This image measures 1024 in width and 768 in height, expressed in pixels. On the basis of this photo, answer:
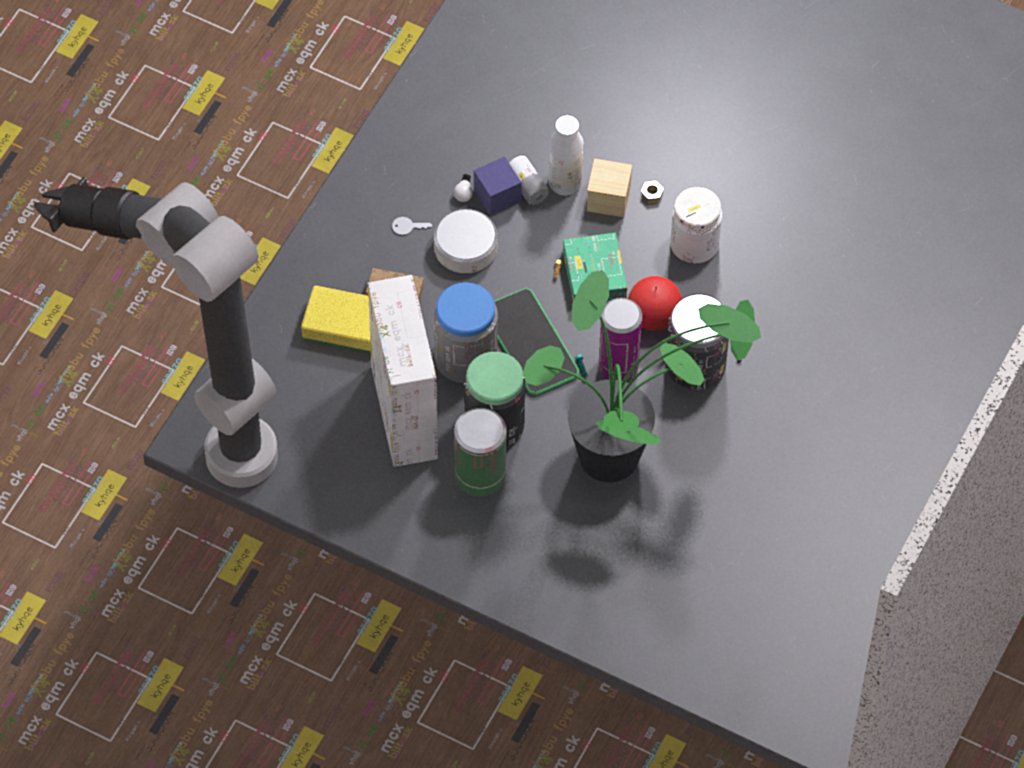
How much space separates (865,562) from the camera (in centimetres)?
512.0

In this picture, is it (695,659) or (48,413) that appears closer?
(695,659)

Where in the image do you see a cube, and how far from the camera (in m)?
[609, 188], 5.349 m

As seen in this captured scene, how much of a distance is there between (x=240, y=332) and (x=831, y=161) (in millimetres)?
969

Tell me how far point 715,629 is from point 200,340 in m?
1.333

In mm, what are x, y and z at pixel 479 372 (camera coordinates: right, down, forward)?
(-42, -15, 5113)

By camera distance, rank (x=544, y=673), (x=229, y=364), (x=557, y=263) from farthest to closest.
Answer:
(x=544, y=673), (x=557, y=263), (x=229, y=364)

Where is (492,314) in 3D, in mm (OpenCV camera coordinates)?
(-25, -90, 5155)

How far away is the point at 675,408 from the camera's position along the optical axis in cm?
523.5

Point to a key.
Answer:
[407, 226]

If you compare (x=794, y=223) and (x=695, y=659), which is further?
(x=794, y=223)

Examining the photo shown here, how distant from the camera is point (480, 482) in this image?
5129 millimetres

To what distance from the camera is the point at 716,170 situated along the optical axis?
5.427 metres

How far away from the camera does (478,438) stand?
16.631 ft

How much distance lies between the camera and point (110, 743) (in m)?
5.765

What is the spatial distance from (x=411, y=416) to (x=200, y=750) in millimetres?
893

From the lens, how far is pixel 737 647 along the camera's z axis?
5.057 m

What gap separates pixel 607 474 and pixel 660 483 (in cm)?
7.6

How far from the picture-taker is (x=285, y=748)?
226.90 inches
